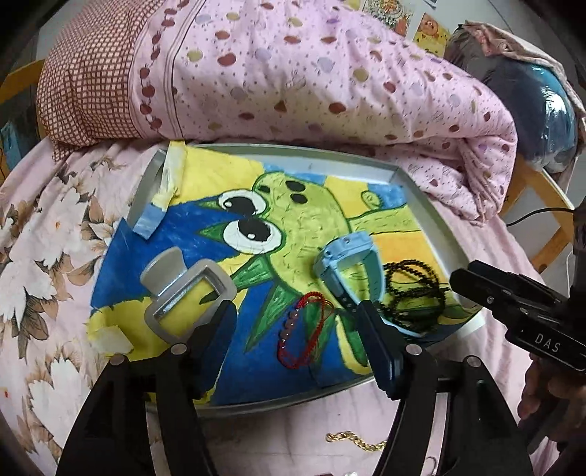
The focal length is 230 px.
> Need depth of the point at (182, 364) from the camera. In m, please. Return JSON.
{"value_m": 0.065}
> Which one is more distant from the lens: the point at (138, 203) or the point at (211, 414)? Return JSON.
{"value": "point at (138, 203)"}
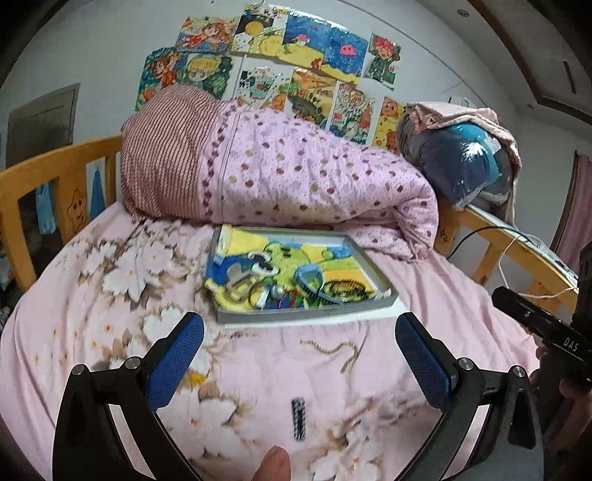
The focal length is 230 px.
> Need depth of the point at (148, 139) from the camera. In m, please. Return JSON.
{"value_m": 0.432}
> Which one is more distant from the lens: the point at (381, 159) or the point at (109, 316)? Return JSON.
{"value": "point at (381, 159)"}
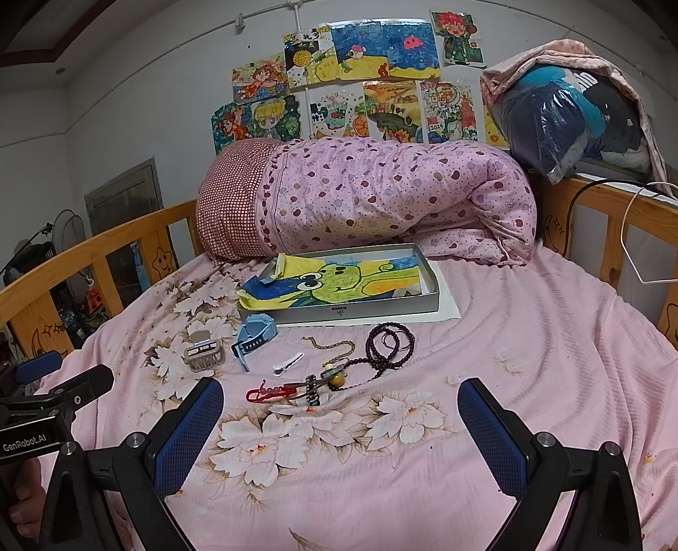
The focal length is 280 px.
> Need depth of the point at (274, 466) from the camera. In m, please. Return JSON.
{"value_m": 0.217}
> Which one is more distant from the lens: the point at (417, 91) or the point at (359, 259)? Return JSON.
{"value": "point at (417, 91)"}
